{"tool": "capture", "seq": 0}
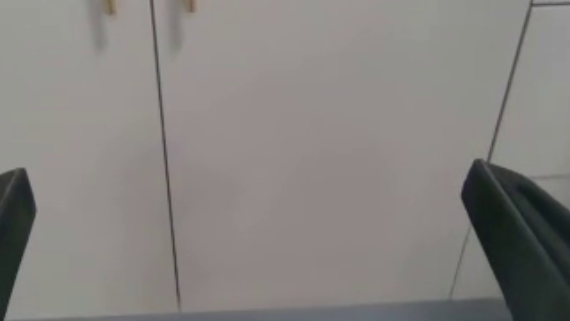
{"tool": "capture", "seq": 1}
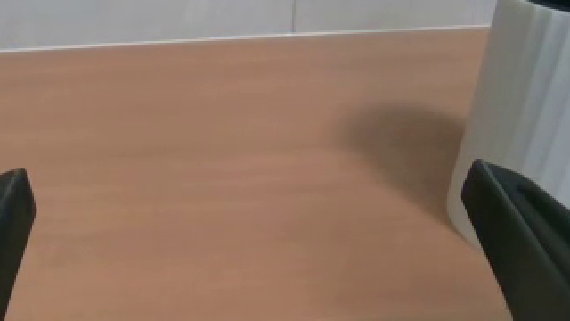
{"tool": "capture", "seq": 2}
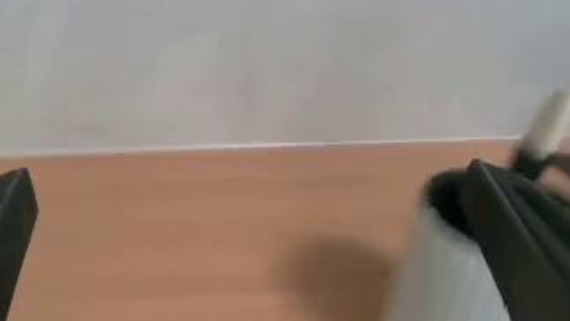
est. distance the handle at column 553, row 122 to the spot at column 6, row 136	72.2 cm.
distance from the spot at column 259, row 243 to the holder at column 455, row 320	29.8 cm.
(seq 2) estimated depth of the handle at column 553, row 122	42.6 cm.
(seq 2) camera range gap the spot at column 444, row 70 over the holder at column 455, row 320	52.2 cm.
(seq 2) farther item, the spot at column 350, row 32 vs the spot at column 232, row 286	The spot at column 350, row 32.
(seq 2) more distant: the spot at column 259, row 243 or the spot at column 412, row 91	The spot at column 412, row 91.
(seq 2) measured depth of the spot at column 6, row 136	82.7 cm.
